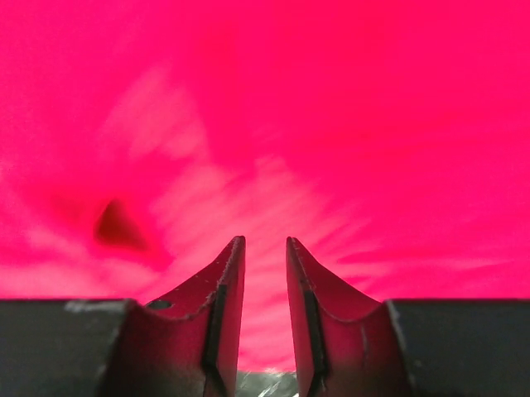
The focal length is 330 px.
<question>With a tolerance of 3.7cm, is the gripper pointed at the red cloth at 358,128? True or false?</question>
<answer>false</answer>
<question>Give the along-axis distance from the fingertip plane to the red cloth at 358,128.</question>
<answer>roughly 6.1cm</answer>
